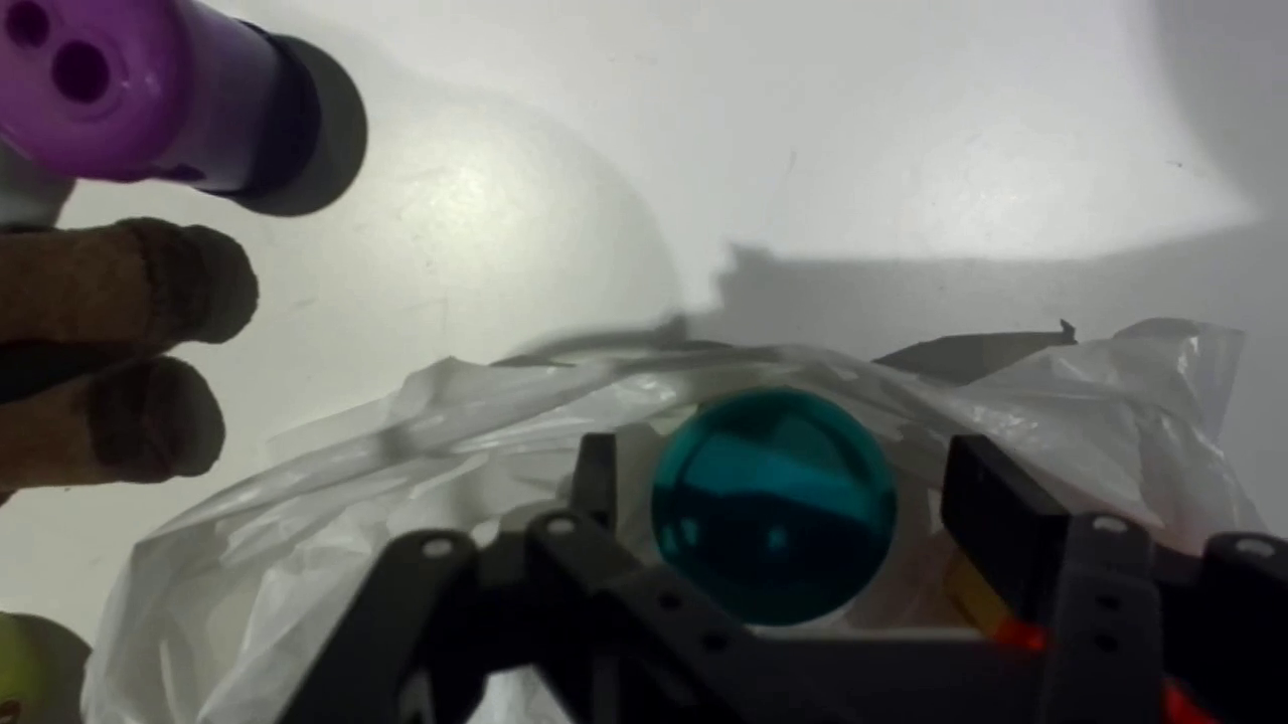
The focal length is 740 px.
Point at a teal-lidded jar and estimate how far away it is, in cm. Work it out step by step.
Pixel: (776, 511)
Edges: (681, 426), (872, 579)
Size in the image = √((872 - 681)² + (579 - 426)²) = 245 px
Physical size ≈ 5.2 cm
Distance from the camera = focal length · physical size / size in the image = 740 · 5.2 / 245 = 15.7 cm
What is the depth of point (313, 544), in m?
0.178
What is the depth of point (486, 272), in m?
0.204
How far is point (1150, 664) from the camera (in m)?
0.083
